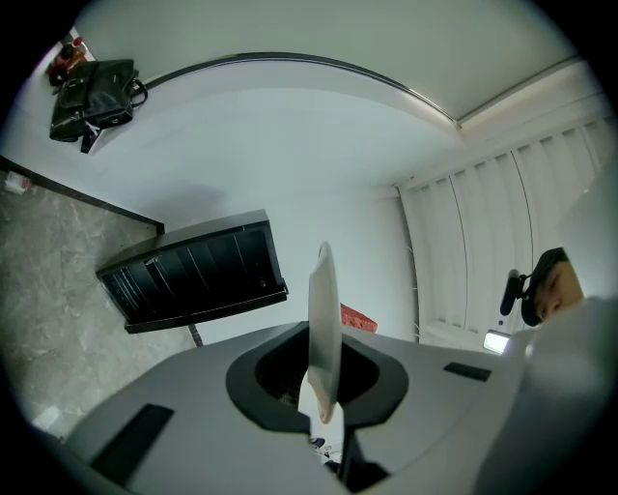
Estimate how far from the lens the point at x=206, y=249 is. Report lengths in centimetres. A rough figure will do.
About 73 centimetres

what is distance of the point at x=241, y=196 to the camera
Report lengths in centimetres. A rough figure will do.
About 107 centimetres

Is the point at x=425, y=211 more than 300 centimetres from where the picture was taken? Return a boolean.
False

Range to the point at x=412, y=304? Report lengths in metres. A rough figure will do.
About 1.75 metres

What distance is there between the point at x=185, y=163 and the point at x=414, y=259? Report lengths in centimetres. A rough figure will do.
About 231 centimetres

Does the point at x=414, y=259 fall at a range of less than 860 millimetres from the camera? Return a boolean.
False

